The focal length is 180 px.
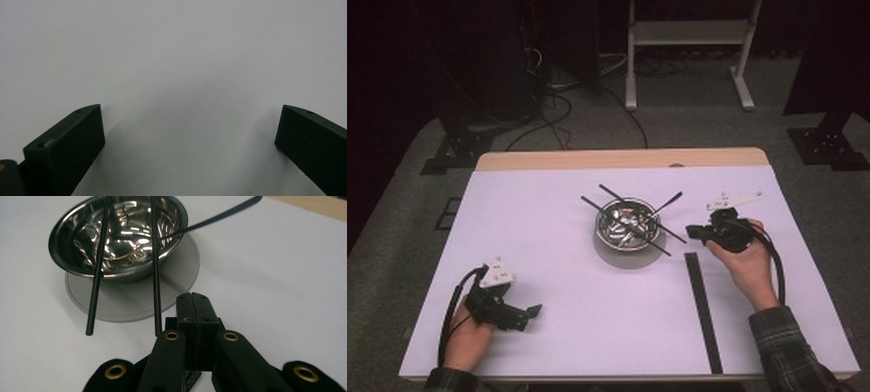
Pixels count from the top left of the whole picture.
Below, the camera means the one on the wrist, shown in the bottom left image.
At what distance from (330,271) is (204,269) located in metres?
0.133

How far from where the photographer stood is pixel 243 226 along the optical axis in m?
0.239

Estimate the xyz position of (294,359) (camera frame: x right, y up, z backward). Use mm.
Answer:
(100, -54, -146)

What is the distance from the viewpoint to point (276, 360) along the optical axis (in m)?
0.147

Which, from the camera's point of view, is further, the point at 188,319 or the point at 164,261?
the point at 164,261

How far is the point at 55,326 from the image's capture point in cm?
17.9

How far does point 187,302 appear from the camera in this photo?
0.310 ft

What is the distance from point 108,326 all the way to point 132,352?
3.7cm

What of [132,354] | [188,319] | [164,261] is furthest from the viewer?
[164,261]

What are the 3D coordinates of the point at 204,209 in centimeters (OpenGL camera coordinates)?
(4.8, 12.7, -26.7)

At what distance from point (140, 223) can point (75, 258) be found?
89 millimetres

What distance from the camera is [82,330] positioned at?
17.4 cm

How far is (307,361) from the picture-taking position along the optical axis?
0.145m

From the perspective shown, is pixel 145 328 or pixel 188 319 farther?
pixel 145 328

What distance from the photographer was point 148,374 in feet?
0.168

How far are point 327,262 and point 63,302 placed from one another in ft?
0.970

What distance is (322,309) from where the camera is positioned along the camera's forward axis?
0.548 feet
